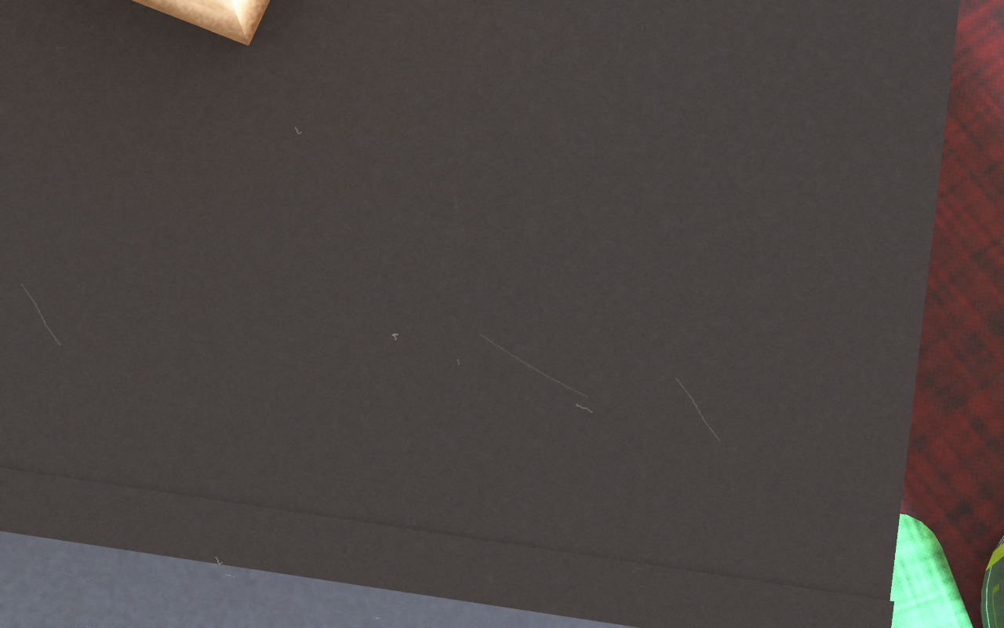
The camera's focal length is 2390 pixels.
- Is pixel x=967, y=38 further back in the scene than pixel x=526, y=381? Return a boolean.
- True
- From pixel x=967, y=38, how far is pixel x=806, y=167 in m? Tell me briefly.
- Around 0.574 m.
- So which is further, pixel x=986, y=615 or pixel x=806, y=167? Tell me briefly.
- pixel x=986, y=615
